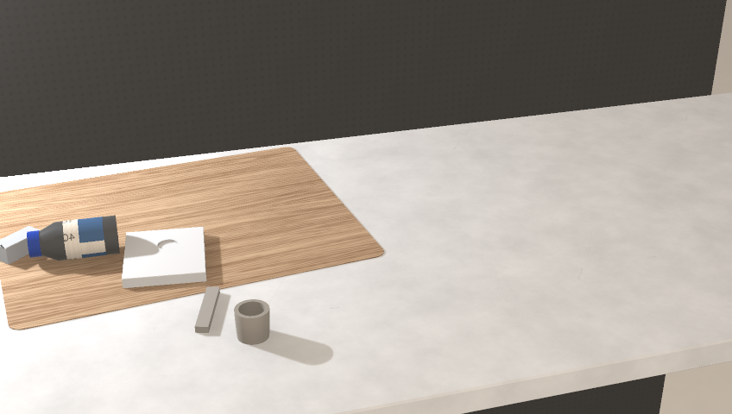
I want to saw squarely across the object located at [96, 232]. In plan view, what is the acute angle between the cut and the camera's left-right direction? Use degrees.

75

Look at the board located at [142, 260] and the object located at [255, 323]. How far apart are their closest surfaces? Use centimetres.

10.5

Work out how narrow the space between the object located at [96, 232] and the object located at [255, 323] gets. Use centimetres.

20.9

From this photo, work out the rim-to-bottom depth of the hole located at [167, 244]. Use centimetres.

0.3

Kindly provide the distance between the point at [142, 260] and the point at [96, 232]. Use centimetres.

6.3

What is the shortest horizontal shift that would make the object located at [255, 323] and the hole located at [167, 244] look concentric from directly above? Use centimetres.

20.5

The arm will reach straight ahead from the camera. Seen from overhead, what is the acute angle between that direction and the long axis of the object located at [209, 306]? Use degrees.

1

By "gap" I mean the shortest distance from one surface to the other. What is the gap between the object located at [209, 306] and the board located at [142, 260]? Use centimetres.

2.2

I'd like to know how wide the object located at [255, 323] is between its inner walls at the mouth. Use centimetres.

2.7

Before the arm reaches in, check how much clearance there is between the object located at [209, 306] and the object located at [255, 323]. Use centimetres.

2.9

